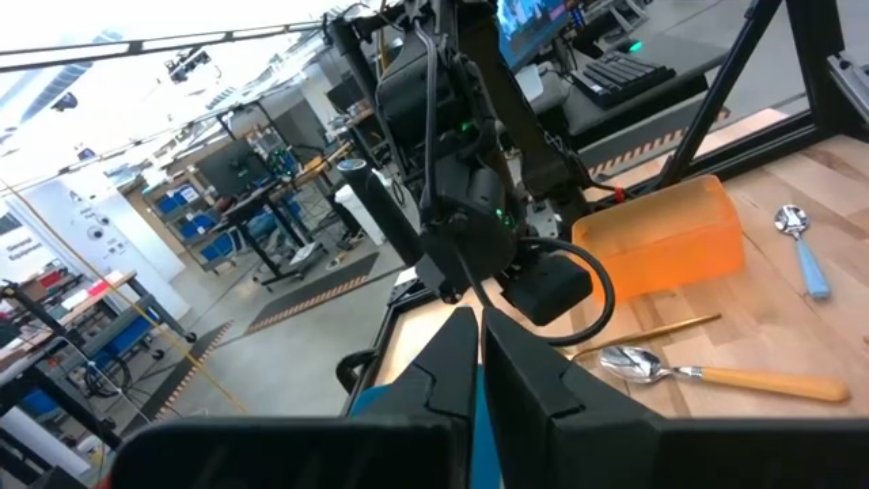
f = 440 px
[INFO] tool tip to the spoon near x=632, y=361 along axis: 27.5 cm
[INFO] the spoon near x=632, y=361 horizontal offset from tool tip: Right: 18.1 cm
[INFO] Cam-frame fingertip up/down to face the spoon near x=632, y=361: Down
